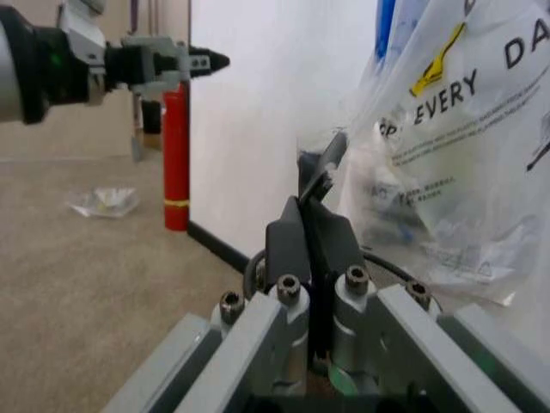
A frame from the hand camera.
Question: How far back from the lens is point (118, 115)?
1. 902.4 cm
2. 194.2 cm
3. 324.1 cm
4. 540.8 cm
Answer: 2

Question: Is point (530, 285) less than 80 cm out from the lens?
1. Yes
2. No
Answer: 1

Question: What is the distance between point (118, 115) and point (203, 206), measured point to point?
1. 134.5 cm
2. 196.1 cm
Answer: 1

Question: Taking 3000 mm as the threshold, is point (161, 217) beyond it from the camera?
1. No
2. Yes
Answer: 1

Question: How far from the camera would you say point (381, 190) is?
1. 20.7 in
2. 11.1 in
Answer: 1

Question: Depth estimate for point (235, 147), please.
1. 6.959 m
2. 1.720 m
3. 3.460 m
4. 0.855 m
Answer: 4

